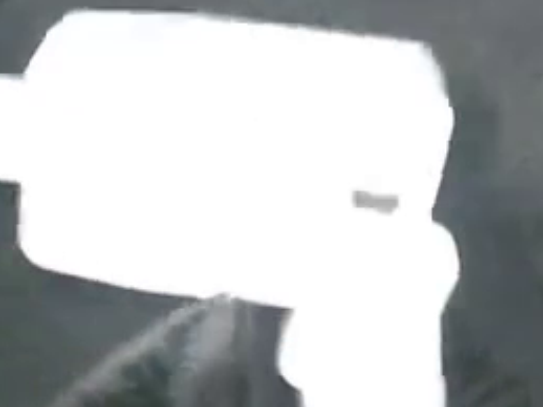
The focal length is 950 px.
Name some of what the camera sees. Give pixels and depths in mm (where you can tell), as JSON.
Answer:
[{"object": "white plug", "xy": [374, 399], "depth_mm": 111}, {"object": "white socket", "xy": [229, 154]}]

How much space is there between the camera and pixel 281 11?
0.394ft

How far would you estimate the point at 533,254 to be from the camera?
131mm

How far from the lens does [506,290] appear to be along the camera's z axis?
133 millimetres

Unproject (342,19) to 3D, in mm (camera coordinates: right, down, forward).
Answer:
(9, -23, 120)

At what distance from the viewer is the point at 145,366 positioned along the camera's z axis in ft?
0.380

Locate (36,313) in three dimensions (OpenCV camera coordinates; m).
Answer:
(-0.033, 0.016, 0.138)

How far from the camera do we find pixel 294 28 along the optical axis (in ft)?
0.393

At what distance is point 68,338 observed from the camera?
139 millimetres

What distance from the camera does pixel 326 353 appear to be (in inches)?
4.74

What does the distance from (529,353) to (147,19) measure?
7.1cm

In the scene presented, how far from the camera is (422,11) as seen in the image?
11.9 cm
